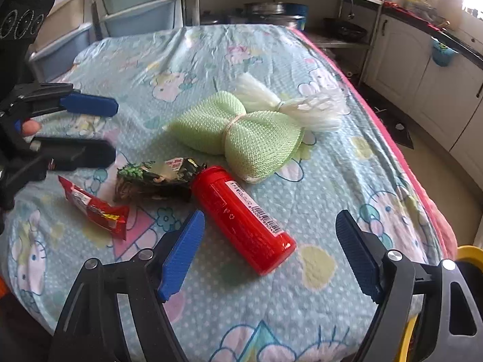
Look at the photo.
If I put my fingers on the left side of the red wrapper at (108, 217), from the camera's view, are they between the red wrapper at (108, 217) and the red cylinder at (255, 235)?
no

Using column numbers that increase to the right, is the column of the red cylinder at (255, 235) the bigger number compared with the red wrapper at (108, 217)?
yes

